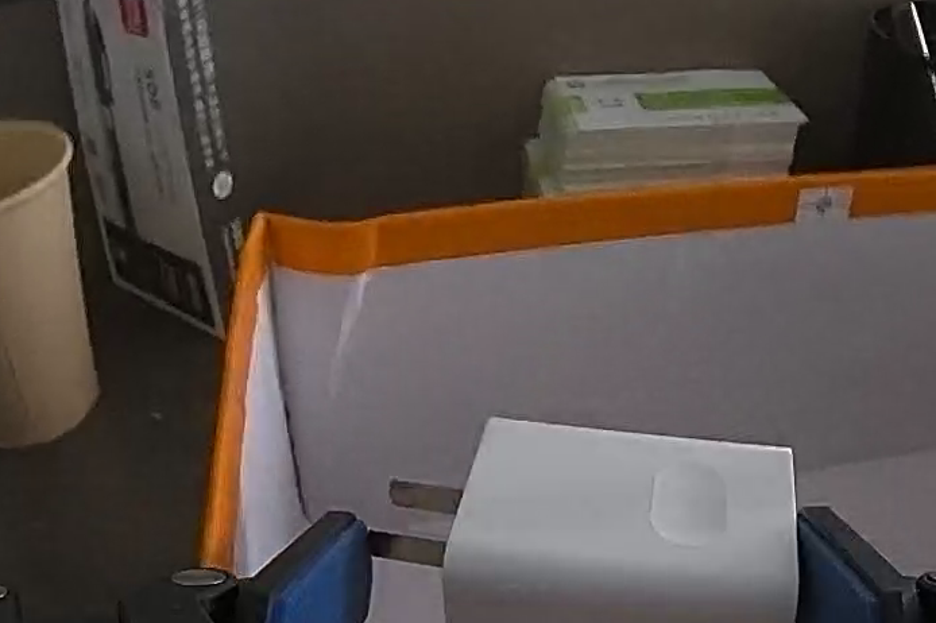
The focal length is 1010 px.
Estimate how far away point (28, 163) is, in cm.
30.5
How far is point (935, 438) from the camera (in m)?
0.312
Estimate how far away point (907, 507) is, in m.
0.293
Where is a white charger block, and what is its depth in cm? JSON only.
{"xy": [615, 549], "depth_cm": 13.6}
